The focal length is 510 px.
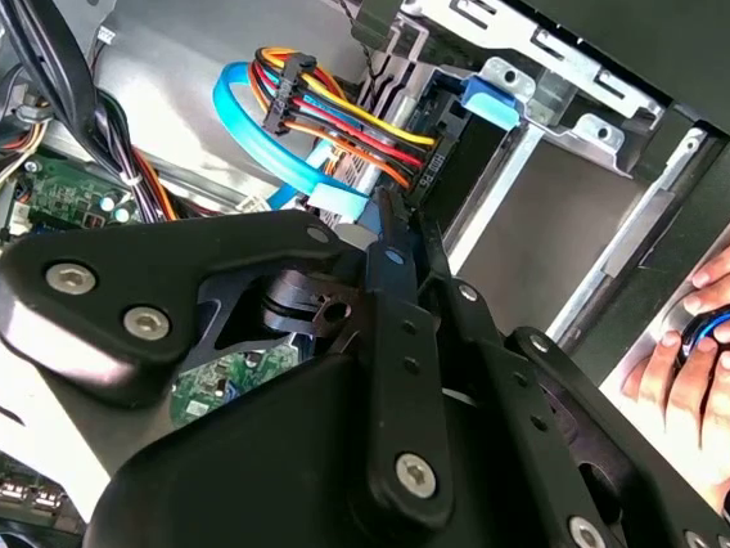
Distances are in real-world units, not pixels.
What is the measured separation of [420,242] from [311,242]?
3.8 centimetres

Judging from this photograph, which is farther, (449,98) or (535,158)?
(535,158)

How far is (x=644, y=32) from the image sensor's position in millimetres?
131

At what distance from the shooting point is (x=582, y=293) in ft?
0.561

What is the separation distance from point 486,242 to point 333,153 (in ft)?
0.360

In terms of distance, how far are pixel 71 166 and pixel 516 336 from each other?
269 millimetres

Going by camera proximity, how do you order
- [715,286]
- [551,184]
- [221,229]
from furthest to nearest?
[715,286] > [551,184] > [221,229]

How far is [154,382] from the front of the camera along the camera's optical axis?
70 mm

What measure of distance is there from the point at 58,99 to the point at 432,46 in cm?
14.7

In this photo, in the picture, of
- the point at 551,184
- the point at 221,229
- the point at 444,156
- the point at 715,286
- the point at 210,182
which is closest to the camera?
the point at 221,229

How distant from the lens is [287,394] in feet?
0.253

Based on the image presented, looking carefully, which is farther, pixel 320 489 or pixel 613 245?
pixel 613 245

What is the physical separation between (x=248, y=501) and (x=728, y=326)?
39.6cm

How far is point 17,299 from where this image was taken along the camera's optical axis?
0.066 metres

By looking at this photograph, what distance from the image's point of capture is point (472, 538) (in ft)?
0.223

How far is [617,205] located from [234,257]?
0.508 feet

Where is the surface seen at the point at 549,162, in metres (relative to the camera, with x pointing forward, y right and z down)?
(0.254, 0.092, -0.056)

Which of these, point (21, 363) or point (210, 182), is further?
point (210, 182)

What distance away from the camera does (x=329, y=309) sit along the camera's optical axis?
0.113m

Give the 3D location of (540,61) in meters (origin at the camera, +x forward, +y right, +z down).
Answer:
(0.136, 0.048, -0.058)

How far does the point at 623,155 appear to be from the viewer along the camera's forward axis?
0.517 ft

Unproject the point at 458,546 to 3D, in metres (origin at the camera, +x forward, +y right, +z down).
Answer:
(0.066, 0.012, 0.035)

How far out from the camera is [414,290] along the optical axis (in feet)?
0.373
